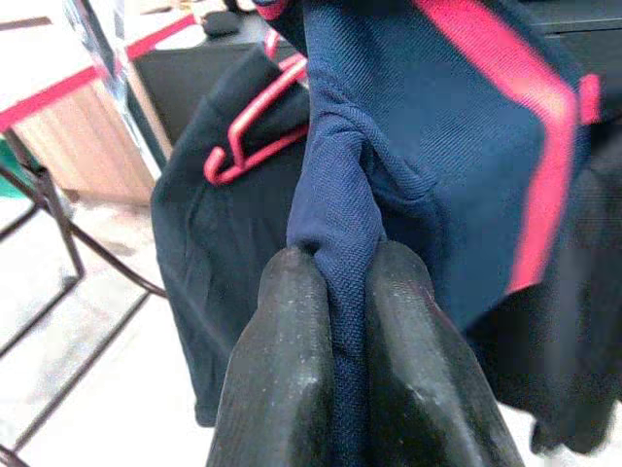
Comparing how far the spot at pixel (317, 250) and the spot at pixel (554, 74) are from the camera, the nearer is the spot at pixel (317, 250).
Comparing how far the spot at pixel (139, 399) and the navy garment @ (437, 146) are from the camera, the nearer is the navy garment @ (437, 146).
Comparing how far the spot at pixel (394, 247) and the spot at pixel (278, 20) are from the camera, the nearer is the spot at pixel (394, 247).
